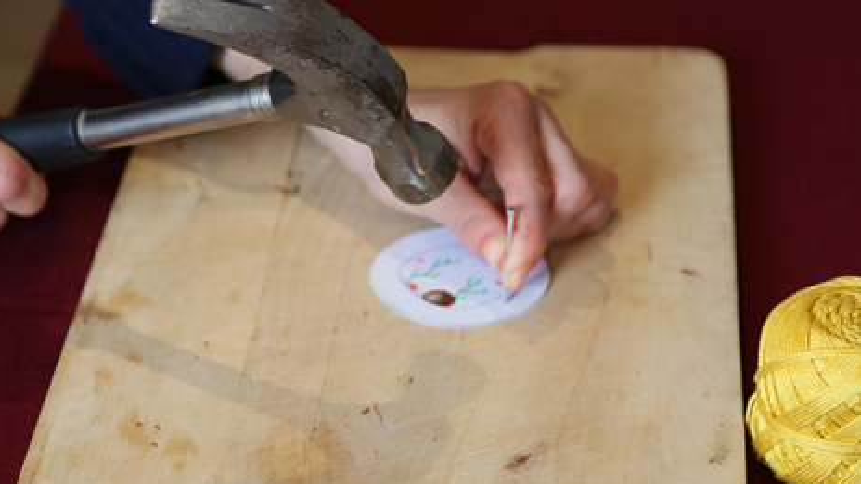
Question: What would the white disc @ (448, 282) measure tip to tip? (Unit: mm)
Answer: 67

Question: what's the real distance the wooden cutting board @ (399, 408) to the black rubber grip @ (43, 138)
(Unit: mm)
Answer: 177

